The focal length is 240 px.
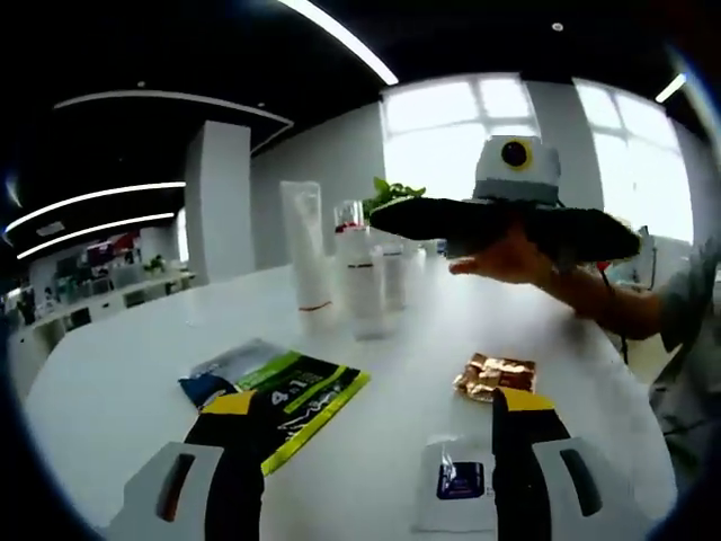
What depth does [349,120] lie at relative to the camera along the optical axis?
248.1cm

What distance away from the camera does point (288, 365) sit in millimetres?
206

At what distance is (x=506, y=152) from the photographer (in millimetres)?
155

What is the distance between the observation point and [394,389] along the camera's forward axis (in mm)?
167

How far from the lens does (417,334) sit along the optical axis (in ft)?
0.856

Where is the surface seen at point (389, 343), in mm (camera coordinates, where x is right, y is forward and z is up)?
(17, 245, -61)

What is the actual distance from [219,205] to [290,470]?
2.975m

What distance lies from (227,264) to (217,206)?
27.34 inches

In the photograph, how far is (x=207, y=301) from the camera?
1.681ft

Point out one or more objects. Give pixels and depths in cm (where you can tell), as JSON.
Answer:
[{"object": "tall white tube", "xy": [302, 242], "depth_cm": 26.7}, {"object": "blue sachet", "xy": [217, 374], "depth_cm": 18.0}, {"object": "copper foil sachet", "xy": [496, 375], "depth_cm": 15.6}, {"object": "green plant", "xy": [389, 197]}, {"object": "blue label", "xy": [459, 482], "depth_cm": 7.7}, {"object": "white table", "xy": [124, 383]}]

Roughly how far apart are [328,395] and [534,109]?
2916 millimetres

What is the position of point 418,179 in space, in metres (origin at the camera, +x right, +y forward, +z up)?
(0.495, 2.383, 1.136)

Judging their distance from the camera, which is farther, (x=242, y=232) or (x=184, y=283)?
(x=242, y=232)

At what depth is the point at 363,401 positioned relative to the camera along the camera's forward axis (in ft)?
0.510

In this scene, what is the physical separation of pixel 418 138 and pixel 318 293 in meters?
2.620

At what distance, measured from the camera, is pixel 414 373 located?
18.4cm

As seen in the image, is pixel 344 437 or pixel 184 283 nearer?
pixel 344 437

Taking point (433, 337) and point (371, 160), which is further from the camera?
point (371, 160)
